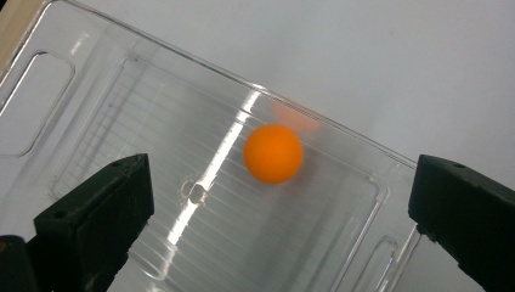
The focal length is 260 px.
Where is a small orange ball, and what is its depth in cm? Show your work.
Position in the image: (272, 149)
Endpoints: (273, 124), (273, 183)
Size in the image = 183 - 124 = 59 px
Physical size ~ 3.9 cm
Distance from the camera = focal length * physical size / size in the image = 260 * 3.9 / 59 = 17.2 cm
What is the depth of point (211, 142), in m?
0.219
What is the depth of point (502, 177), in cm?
17.5
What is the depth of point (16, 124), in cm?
27.1
